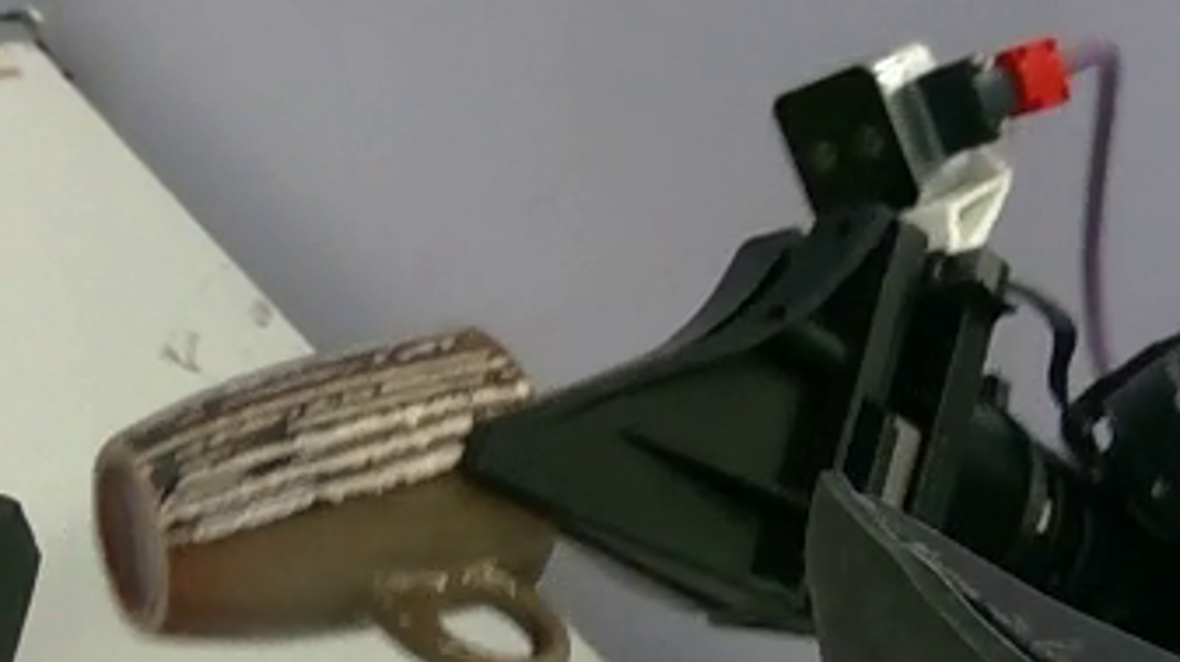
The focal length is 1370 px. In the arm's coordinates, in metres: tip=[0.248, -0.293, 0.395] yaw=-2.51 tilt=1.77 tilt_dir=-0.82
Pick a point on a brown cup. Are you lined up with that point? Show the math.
Brown cup: at (295, 499)
Spot straight below the gripper: below the picture
Offset right in the picture: about 0.015 m
Offset up in the picture: about 0.103 m
Picture right, in the arm's axes = (cos(yaw), sin(yaw)) = (cos(-2.51), sin(-2.51)) = (-0.807, -0.590)
Picture up, in the arm's axes = (-sin(yaw), cos(yaw)) = (0.590, -0.807)
Move = offset right * picture right + offset up * picture up = 0.015 * (-0.807, -0.590) + 0.103 * (0.590, -0.807) = (0.049, -0.092) m
New position = tip + move = (0.248, -0.293) + (0.049, -0.092) = (0.297, -0.385) m
Distance to move = sqrt(0.049^2 + (-0.092)^2) = 0.104 m
Lined up (within 0.02 m)? 0.104 >= 0.02, so no
